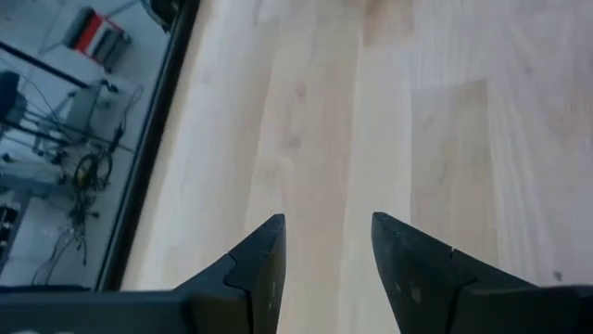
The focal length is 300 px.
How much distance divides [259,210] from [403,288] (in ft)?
0.629

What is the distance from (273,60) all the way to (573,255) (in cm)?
28.1

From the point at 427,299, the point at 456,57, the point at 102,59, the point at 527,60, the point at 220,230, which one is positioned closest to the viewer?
the point at 427,299

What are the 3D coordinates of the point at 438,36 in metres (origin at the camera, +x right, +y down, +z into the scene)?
(0.107, -0.102, 0.227)

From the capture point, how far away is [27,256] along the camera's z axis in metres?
2.405

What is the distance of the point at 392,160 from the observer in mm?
216

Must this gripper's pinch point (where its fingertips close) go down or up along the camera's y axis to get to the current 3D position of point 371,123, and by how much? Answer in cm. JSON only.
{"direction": "up", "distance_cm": 5.5}

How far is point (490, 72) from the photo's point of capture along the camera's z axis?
200mm

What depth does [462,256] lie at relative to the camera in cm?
7.1

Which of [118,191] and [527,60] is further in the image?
[118,191]

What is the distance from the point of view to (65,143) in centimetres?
242.0

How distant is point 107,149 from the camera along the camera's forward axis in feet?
7.414

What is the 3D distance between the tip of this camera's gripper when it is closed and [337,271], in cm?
11.4

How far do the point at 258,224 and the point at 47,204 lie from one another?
3056 mm

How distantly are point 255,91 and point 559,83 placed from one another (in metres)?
0.245

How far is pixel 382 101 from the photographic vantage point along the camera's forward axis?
0.769 feet

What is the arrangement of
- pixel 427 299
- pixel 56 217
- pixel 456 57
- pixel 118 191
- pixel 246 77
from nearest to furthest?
pixel 427 299 → pixel 456 57 → pixel 246 77 → pixel 118 191 → pixel 56 217

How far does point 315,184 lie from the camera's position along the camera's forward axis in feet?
0.793

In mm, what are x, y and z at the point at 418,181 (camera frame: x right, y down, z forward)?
(80, 8, 202)

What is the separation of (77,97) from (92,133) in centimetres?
34.2

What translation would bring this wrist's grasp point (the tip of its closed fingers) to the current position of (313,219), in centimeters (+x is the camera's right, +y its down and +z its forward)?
(0.1, 1.9, 12.3)

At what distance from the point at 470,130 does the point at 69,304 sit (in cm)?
21.6

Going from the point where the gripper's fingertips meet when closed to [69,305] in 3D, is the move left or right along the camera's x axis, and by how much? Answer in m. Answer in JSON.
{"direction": "left", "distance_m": 0.037}

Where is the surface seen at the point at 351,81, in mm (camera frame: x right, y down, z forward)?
(45, -76, 256)

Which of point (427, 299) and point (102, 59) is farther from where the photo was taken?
point (102, 59)

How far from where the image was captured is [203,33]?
0.405 meters
